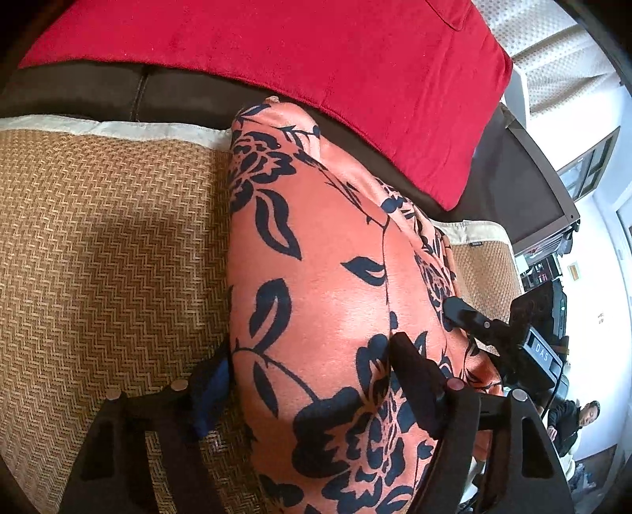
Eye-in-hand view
The estimated depth of the surface at (256,236) from the camera is 10.1 centimetres.
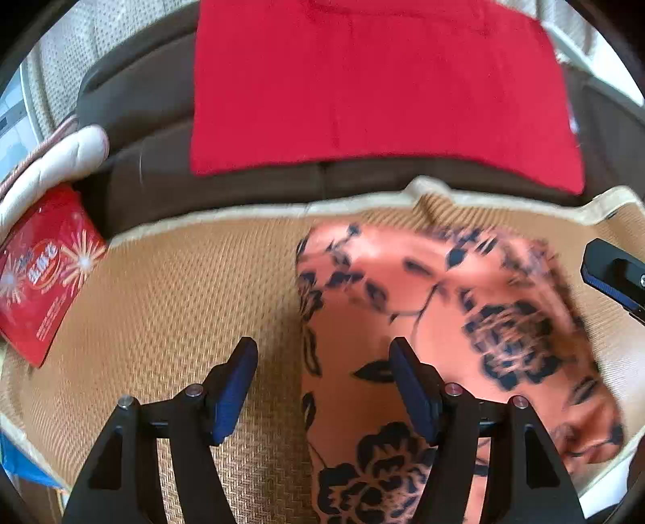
The estimated depth of the surface at (379,135) from the camera is 32.8 centimetres.
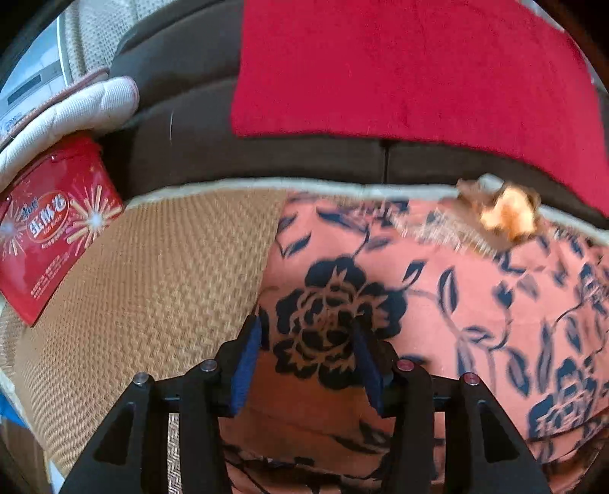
The estimated depth of the surface at (207,365) from the camera is 7.5 centimetres.
